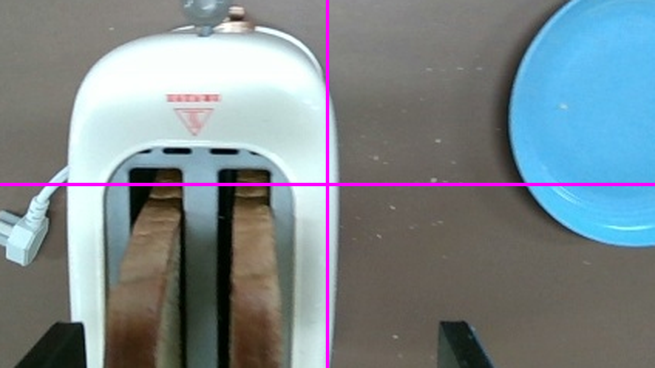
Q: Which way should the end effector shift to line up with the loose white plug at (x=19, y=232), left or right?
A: left
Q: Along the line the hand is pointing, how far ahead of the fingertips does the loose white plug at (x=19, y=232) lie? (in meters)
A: 0.245 metres
